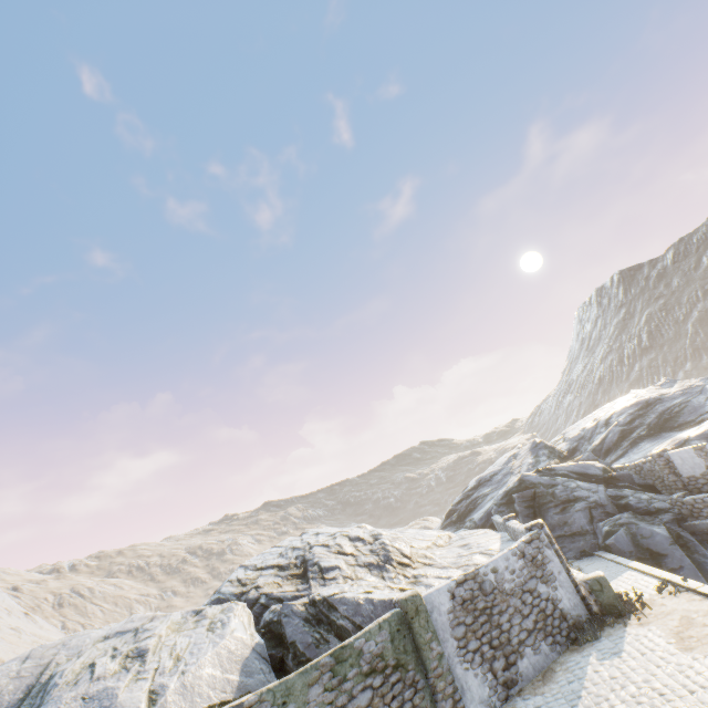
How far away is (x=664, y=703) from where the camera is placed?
734 cm

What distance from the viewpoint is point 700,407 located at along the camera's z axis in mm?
26109

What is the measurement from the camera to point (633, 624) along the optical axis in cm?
1062

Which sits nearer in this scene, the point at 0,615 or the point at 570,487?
the point at 570,487

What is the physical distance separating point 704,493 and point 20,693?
2735cm

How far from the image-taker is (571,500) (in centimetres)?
2003

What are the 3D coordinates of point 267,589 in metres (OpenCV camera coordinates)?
(-3.92, 10.61, 15.98)

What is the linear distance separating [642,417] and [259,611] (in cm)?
3076

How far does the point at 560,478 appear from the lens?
71.6 ft

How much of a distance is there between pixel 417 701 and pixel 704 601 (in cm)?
880

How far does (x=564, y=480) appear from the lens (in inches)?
847

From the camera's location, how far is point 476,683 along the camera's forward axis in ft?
31.3

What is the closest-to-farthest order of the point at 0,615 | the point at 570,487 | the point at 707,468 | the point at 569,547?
the point at 707,468
the point at 569,547
the point at 570,487
the point at 0,615

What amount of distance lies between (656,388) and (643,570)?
2497cm

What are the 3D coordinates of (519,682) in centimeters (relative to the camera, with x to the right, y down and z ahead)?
(462, 917, 990)

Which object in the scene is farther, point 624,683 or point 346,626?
point 346,626

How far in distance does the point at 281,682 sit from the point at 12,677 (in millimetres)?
9648

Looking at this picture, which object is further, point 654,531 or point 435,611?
point 654,531

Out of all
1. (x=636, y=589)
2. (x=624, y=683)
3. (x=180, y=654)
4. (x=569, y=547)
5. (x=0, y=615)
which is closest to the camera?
(x=624, y=683)

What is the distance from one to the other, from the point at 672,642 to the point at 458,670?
5.50m

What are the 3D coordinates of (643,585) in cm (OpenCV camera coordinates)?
(1043, 835, 1276)

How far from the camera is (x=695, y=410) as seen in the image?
85.9 feet

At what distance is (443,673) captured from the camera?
930 cm
